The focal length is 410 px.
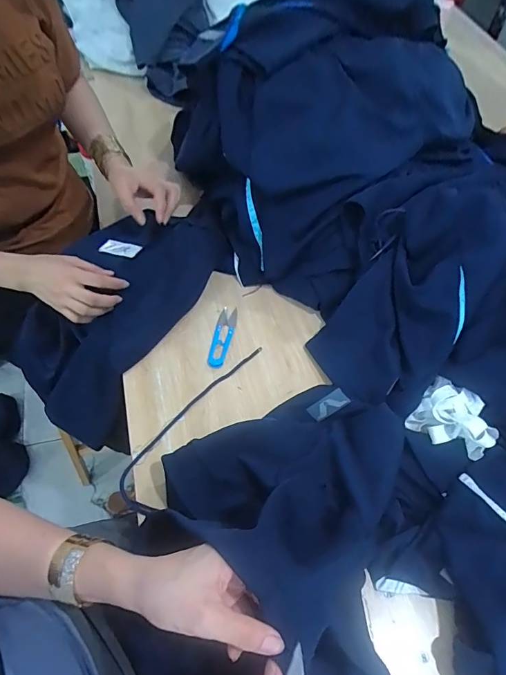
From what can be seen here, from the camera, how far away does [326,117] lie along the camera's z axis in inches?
27.23

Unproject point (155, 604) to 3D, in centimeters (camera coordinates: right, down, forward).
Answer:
(-6.5, 17.9, 24.9)

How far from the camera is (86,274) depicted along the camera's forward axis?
23.84 inches

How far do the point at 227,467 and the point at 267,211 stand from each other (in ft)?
1.317

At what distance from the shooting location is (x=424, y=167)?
681 millimetres

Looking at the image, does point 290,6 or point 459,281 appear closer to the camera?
point 459,281

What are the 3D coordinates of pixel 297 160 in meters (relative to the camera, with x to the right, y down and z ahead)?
(0.071, -0.265, 0.696)

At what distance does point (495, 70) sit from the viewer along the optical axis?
1315 millimetres

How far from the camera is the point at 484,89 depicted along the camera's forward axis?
52.26 inches

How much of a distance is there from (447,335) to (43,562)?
20.34 inches

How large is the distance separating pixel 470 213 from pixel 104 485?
1.190 meters

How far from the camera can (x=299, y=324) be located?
26.33 inches

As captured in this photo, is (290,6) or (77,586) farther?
(290,6)

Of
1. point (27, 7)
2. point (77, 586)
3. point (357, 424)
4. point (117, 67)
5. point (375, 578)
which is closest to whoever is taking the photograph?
point (77, 586)

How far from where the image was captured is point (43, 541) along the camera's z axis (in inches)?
11.75

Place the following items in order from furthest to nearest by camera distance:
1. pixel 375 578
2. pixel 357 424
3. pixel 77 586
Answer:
1. pixel 357 424
2. pixel 375 578
3. pixel 77 586

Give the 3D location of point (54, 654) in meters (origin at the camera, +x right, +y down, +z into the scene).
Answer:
(-0.171, 0.273, 0.314)

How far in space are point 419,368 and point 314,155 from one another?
0.375 meters

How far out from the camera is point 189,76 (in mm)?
769

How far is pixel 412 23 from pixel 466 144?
9.10 inches

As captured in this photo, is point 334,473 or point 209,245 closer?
point 334,473

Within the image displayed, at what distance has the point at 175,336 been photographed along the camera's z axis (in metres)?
0.645

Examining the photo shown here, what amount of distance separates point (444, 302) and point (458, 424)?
0.161m
